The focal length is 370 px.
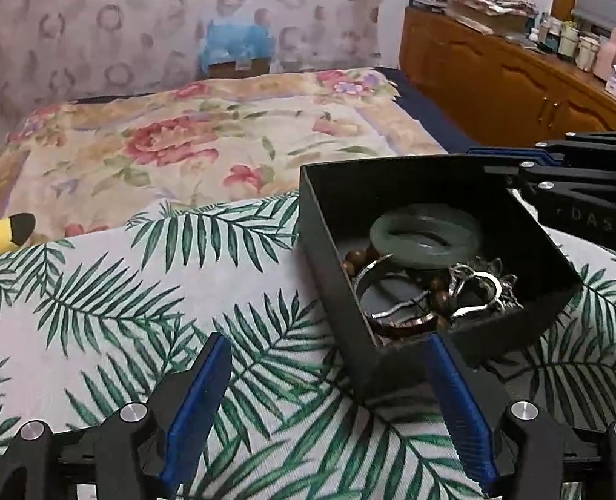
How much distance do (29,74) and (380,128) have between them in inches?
71.54

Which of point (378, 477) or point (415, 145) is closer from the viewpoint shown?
point (378, 477)

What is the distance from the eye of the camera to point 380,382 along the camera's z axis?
0.524 feet

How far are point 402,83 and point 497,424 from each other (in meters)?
1.431

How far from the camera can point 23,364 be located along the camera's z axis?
17.3 centimetres

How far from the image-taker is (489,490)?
0.059 meters

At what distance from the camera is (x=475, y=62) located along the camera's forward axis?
1.443 m

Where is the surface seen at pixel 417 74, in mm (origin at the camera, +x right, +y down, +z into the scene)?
(620, -1010, 1910)

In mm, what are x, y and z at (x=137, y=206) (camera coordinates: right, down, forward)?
(-357, -90, 720)

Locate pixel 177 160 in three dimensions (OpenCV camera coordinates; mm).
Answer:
(-321, -216, 857)

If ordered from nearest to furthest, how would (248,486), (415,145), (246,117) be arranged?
(248,486), (415,145), (246,117)

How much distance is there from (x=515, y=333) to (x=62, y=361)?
25.5 cm

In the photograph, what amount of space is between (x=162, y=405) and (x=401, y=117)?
114.8cm

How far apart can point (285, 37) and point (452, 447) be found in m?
2.027

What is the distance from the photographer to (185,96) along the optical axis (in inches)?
44.34

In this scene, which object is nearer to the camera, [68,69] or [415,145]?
[415,145]

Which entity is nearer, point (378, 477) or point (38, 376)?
point (378, 477)

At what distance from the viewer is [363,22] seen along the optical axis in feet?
5.842

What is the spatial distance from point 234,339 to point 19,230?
527mm

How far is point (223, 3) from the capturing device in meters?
1.559

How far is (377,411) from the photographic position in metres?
0.173

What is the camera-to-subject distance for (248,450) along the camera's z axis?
0.157 m

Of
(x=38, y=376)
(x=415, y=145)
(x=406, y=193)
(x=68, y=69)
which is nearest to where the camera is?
(x=38, y=376)
